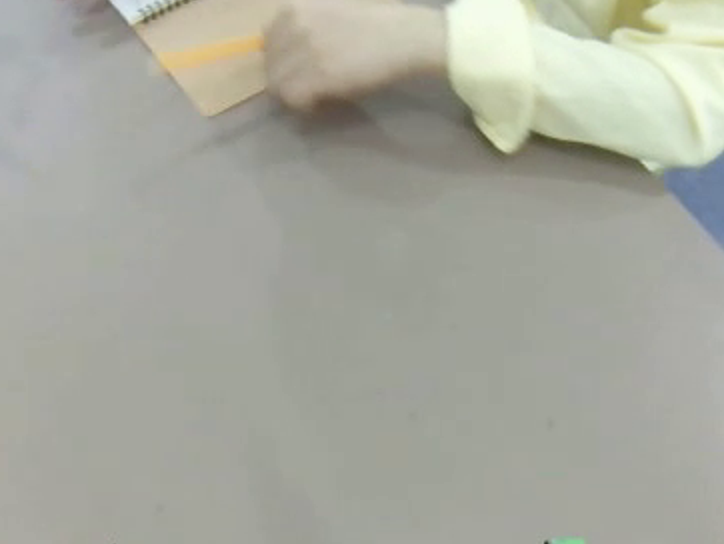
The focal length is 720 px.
### I want to know how far pixel (711, 405) is from the camera. I need it in centimetres. Format: JSON
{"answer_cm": 45.8}

### How far off is pixel (5, 25) from whoever took this picture in centimetres? Format: JSON
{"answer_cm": 61.0}

### Am I right that pixel (225, 87) is closer to the camera than pixel (703, 91), or not? Format: JSON
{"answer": false}

### Judge whether pixel (607, 269) lies more than 29 cm away from the camera. Format: JSON
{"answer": true}

### Please report the distance between the lens and pixel (103, 255). I need it in centimetres. Format: JSON
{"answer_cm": 49.5}

### What distance is pixel (409, 273) from the camera at in centimetres? Format: JSON
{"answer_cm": 49.5}

